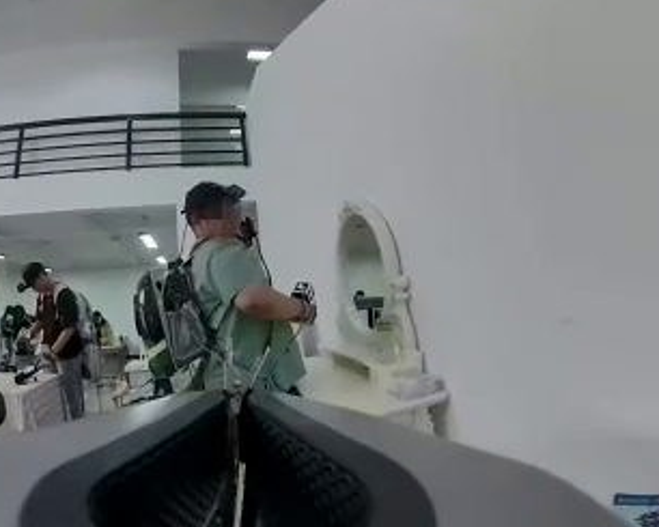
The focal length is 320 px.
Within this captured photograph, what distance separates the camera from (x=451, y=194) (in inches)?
44.56

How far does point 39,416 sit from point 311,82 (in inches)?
121.63

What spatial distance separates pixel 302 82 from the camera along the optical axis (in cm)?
223.1

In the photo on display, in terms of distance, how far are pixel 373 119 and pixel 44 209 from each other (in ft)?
12.825

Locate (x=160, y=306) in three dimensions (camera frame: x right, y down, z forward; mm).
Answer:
(-595, 163, 1051)

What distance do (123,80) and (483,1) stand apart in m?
4.631

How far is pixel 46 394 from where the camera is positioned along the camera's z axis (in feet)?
5.745

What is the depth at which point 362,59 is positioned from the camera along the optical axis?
1.489 metres

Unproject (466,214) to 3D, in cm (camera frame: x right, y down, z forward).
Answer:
(45.9, -15.9, 108.2)

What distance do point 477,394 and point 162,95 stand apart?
15.568ft

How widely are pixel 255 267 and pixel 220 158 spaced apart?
3.321 m

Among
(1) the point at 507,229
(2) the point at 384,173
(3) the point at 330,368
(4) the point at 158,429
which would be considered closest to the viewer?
(4) the point at 158,429

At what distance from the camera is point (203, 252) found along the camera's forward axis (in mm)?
1157

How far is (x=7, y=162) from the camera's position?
2.794m

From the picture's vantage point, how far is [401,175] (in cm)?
137.4

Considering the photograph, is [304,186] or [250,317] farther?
[304,186]

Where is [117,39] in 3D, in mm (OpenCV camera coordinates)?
(-2964, -3353, 3470)

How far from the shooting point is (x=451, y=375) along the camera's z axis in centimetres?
118.3

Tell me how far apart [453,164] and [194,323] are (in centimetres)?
106.4

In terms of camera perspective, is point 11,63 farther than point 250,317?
Yes

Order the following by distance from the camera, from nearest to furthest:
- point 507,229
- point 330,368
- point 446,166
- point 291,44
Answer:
point 507,229 → point 446,166 → point 330,368 → point 291,44

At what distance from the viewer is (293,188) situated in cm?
259.5

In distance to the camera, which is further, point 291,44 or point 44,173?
point 44,173
